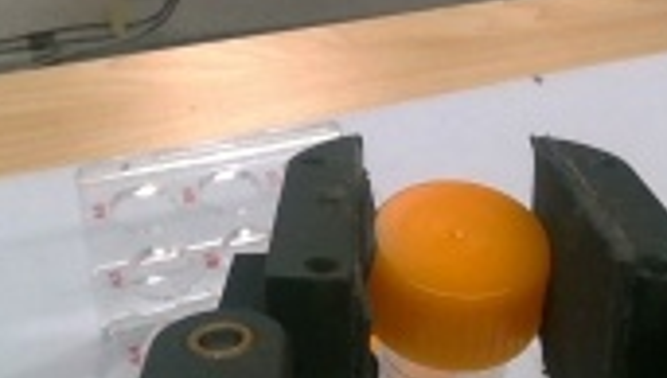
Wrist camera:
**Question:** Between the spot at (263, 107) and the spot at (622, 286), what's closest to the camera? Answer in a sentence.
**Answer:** The spot at (622, 286) is closer.

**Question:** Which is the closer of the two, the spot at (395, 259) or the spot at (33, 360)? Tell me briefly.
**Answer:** The spot at (395, 259), I think.

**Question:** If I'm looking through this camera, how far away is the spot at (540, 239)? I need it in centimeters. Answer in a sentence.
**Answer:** The spot at (540, 239) sits about 10.2 centimetres away.

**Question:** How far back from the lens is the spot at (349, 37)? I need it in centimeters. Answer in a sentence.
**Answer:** The depth is 46.5 centimetres.

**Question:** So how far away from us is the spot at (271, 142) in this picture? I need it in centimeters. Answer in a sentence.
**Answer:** I'd estimate 25.2 centimetres.

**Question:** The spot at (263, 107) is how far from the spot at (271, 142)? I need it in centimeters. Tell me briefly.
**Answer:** Somewhere around 16.6 centimetres.

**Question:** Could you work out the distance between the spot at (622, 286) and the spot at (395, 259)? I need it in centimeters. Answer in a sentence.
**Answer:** The distance is about 2.8 centimetres.

